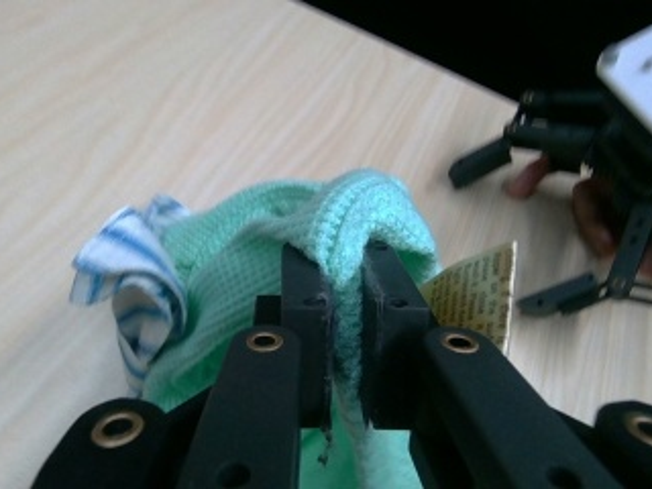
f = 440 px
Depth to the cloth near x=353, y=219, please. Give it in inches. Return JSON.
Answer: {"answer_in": 3.9}
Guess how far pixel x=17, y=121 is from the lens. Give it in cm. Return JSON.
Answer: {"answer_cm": 25.0}
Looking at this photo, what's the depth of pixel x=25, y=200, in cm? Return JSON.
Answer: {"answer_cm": 22.2}
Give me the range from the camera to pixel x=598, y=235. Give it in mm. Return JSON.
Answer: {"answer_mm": 300}
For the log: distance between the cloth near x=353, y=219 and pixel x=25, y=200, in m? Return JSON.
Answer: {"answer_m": 0.206}
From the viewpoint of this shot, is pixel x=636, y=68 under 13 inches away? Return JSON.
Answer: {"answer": true}
